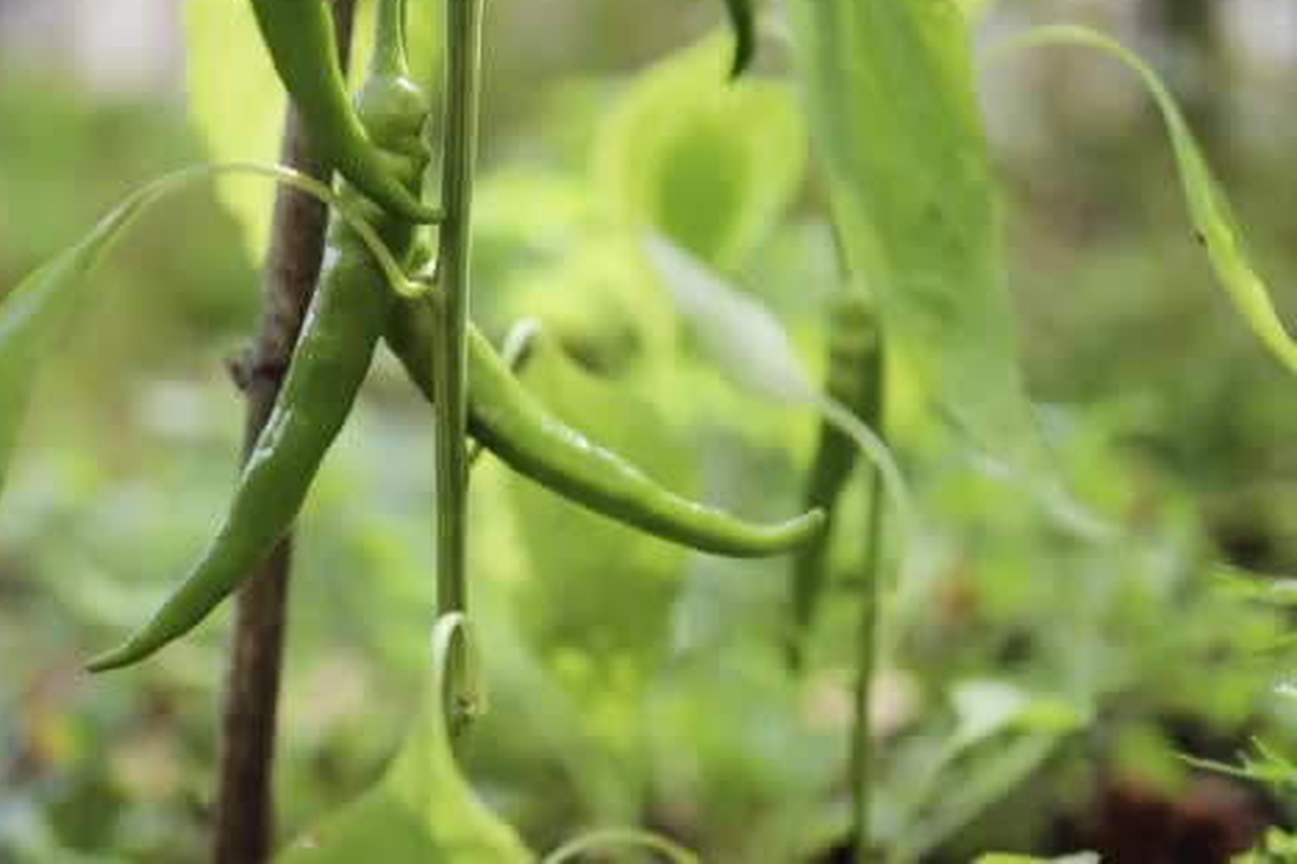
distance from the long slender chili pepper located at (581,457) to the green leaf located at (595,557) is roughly nine centimetres
